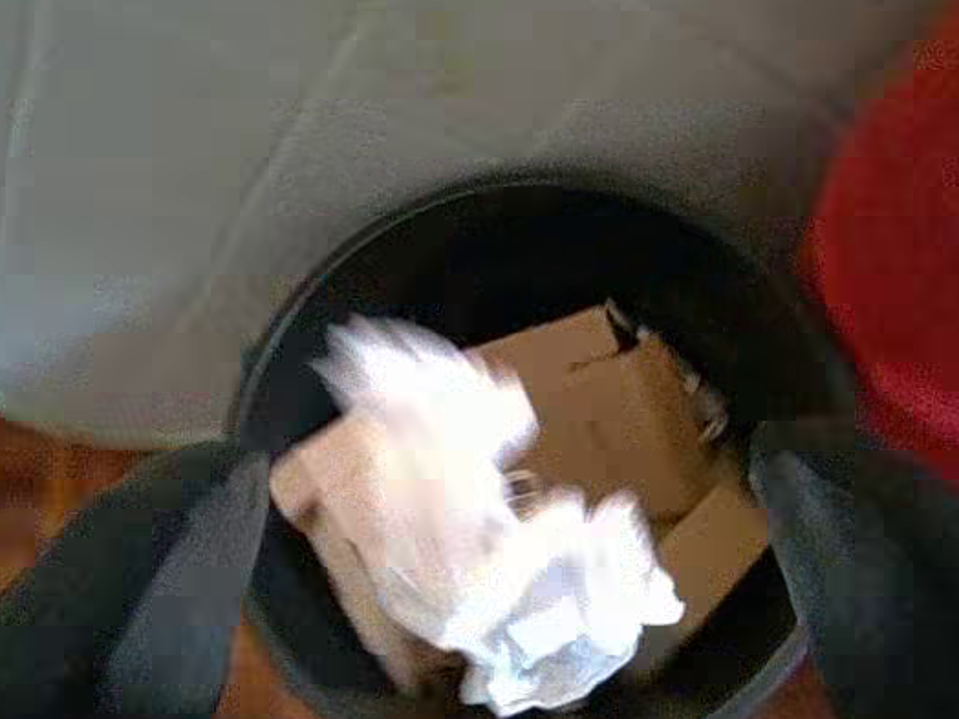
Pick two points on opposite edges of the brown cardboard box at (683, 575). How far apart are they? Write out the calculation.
Physical span ≈ 3.3 cm
Endpoints: (659, 555), (717, 605)
Span in the image = √((717 − 659)² + (605 − 555)²) = 77 px
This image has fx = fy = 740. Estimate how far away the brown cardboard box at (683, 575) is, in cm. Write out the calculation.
Distance = focal length × physical span ÷ span in the image = 740 × 3.3 ÷ 77 = 31.7 cm
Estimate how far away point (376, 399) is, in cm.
36.0
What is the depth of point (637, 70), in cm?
32.8
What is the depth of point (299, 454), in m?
0.340
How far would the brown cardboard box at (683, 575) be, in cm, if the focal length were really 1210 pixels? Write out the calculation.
Distance = focal length × physical span ÷ span in the image = 1210 × 3.3 ÷ 77 = 51.9 cm
